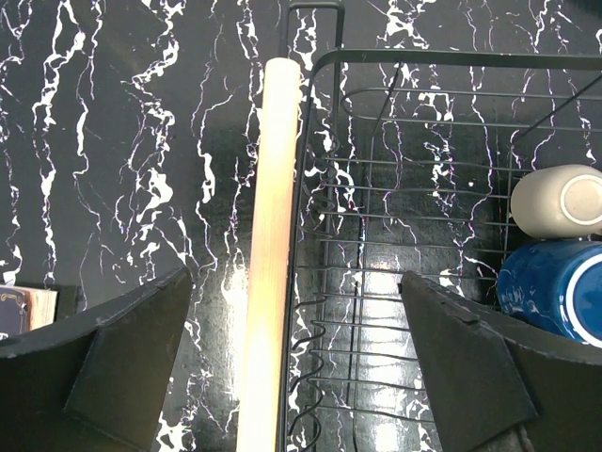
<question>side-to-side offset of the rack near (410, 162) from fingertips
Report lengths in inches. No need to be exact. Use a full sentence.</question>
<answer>The left/right displacement of the rack near (410, 162) relative to the tool tip is 4 inches right.</answer>
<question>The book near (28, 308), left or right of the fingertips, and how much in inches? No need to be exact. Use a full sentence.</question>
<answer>The horizontal offset in the image from the tool tip to the book near (28, 308) is 10 inches left.</answer>
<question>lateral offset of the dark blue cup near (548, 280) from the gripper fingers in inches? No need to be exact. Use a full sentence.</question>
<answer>The left-right offset of the dark blue cup near (548, 280) with respect to the end effector is 7 inches right.</answer>
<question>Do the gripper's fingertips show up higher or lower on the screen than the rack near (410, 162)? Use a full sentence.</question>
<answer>The gripper's fingertips are lower in the picture.</answer>
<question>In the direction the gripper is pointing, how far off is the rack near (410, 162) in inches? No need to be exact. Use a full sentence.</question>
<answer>The approach-axis offset between the TCP and the rack near (410, 162) is 8 inches.</answer>
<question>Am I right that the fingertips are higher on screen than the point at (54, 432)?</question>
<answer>Yes.</answer>
